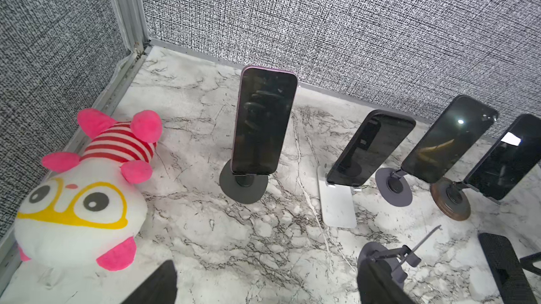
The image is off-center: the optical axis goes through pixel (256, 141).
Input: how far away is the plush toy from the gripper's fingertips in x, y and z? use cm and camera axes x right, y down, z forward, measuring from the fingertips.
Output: (-19.3, 1.3, 13.2)
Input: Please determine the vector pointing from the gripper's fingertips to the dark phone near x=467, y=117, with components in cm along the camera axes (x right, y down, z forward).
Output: (32.4, -9.9, 25.5)
